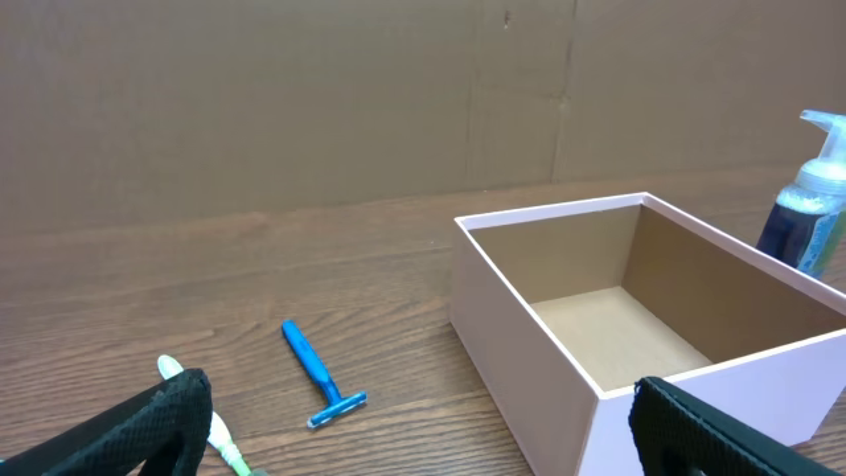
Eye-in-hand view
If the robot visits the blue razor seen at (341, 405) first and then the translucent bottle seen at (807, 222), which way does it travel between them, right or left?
right
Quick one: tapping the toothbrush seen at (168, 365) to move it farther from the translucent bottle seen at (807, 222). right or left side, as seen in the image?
right
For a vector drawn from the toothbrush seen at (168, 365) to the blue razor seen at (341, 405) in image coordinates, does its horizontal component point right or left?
right
